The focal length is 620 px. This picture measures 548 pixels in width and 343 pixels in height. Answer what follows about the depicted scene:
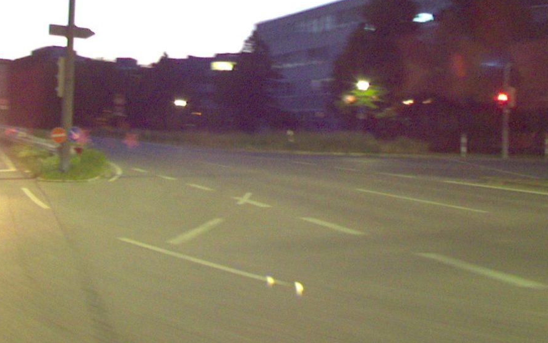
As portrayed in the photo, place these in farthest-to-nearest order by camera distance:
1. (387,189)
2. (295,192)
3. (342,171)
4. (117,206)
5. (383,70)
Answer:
(383,70) → (342,171) → (387,189) → (295,192) → (117,206)

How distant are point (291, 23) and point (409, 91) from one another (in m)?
41.0

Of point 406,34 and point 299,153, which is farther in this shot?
point 406,34

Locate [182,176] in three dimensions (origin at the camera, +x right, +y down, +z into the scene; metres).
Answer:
(-2.85, 0.16, 19.07)

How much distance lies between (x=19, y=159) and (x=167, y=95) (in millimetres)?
51813

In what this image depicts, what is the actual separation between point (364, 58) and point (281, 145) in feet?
38.5

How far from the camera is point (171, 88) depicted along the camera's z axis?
248ft

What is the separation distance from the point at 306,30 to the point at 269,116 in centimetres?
1974

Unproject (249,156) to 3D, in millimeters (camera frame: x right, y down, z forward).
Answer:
(-1280, -725, 31653)

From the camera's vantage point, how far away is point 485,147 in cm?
4260

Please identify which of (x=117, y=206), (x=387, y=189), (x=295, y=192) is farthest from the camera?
(x=387, y=189)

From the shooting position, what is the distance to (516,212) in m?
12.2

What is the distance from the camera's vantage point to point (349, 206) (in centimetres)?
1242

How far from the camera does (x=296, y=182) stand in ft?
58.1

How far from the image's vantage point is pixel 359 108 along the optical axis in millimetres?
40085

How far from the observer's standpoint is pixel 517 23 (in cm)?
4124

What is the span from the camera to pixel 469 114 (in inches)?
1807

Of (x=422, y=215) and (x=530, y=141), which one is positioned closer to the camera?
(x=422, y=215)

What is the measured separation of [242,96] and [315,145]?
96.8ft

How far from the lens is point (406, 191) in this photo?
1570 cm

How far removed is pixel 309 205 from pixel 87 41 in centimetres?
868

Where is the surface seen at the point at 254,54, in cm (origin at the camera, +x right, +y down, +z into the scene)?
(-198, -1129, 6078)

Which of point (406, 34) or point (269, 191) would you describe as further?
point (406, 34)
